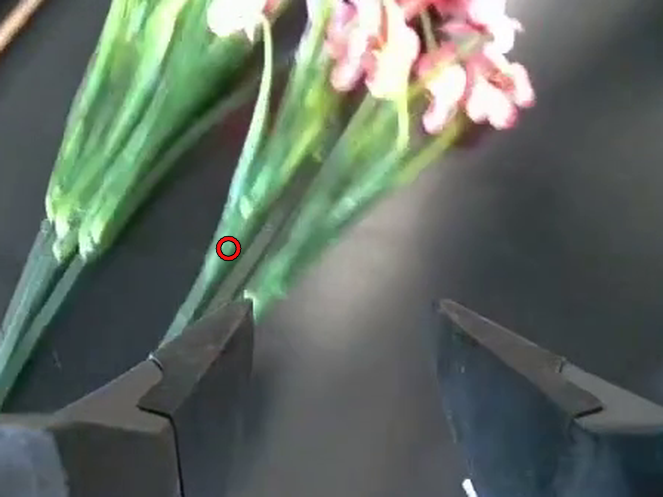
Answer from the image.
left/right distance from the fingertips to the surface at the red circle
Left by 39 mm.
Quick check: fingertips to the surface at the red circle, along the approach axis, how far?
About 76 mm.
